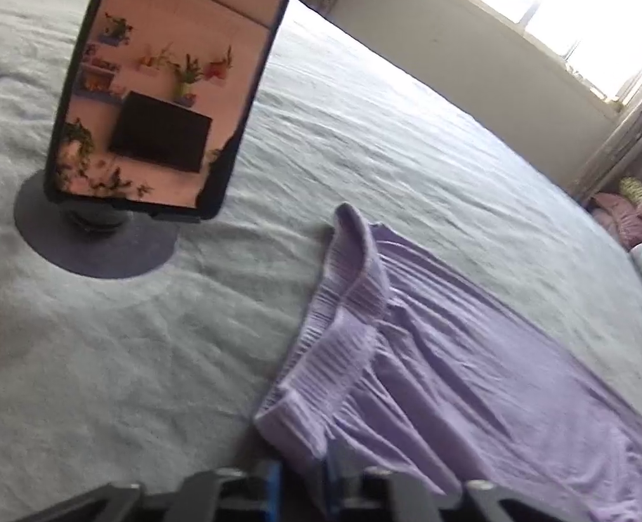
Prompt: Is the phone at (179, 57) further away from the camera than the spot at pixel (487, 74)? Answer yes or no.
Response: No.

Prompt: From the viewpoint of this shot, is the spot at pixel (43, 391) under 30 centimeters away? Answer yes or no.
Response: Yes.

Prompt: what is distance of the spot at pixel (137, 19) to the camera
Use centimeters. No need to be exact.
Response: About 15 centimeters.

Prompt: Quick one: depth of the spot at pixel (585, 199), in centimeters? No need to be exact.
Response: About 218 centimeters.

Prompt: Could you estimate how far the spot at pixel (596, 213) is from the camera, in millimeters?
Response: About 2100 millimeters.

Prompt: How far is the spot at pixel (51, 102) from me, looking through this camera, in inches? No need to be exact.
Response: About 10 inches.

